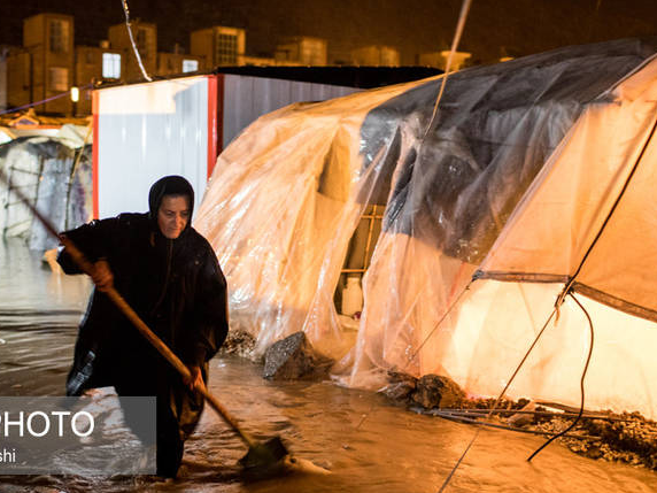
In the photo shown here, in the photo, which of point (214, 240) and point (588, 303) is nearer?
point (588, 303)

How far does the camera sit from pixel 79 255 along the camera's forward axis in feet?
11.5

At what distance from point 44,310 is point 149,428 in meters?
5.87

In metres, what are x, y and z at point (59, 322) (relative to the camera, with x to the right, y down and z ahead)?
(-3.16, 0.89, 8.63)

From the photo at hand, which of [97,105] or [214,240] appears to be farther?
[97,105]

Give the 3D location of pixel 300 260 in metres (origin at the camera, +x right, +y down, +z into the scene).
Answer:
(-0.27, 0.13, 7.20)

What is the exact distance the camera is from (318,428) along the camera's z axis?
5.22m

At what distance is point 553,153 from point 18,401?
4340 mm

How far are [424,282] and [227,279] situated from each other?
2.41 metres

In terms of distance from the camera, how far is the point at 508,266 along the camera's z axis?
5.02 meters

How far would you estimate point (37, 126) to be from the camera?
24.3 metres

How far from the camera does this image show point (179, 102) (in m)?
10.3

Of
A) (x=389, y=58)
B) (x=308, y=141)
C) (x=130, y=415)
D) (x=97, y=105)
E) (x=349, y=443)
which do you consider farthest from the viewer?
(x=389, y=58)

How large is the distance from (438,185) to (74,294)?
252 inches

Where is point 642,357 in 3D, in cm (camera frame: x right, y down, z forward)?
(219, 78, 530)

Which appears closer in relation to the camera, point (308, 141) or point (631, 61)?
point (631, 61)

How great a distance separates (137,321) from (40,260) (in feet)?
40.7

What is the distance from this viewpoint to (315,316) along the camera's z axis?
22.5ft

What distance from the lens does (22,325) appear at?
837 centimetres

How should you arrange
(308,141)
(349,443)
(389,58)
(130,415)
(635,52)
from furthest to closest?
1. (389,58)
2. (308,141)
3. (635,52)
4. (349,443)
5. (130,415)

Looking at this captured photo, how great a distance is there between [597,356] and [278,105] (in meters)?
6.06

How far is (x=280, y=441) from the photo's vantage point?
4.31 metres

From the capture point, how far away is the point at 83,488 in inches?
157
